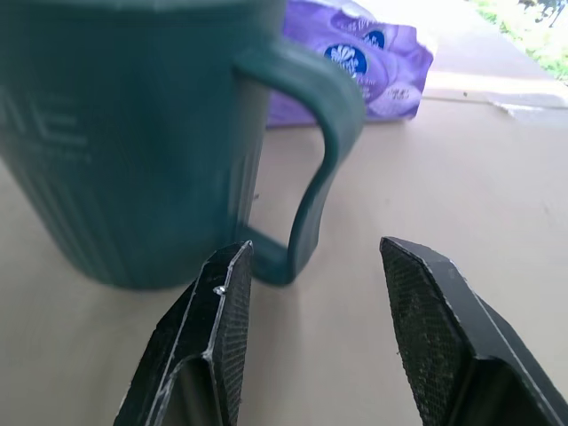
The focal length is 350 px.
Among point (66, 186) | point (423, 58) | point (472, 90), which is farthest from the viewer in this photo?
point (472, 90)

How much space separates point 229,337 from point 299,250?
0.169 ft

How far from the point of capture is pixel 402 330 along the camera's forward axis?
83 mm

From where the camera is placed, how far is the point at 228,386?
6.5 centimetres

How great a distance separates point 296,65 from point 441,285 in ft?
0.174

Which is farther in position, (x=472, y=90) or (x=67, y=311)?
(x=472, y=90)

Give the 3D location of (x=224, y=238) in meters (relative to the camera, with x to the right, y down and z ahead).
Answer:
(-0.018, 0.008, 0.115)

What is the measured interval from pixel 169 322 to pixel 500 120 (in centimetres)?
29.2

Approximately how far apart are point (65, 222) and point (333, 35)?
16.2 centimetres

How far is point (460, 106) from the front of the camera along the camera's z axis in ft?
0.891

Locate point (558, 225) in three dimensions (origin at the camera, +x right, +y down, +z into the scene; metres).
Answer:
(0.150, 0.007, 0.186)

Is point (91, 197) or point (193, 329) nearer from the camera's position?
point (193, 329)

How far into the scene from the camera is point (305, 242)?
0.384 feet

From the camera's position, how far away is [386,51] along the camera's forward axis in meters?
0.204

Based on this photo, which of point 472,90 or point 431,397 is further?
point 472,90

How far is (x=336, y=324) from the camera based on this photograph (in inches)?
4.69

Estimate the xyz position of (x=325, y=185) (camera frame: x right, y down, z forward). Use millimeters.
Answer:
(11, -7, 88)

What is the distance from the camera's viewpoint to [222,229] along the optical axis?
0.114 metres

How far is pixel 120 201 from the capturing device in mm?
88

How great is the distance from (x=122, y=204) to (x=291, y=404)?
0.239ft

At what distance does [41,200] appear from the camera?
3.62 inches

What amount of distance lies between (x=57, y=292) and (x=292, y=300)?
0.256ft

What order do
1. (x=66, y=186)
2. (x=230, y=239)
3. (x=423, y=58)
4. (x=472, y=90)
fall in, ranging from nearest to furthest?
(x=66, y=186)
(x=230, y=239)
(x=423, y=58)
(x=472, y=90)
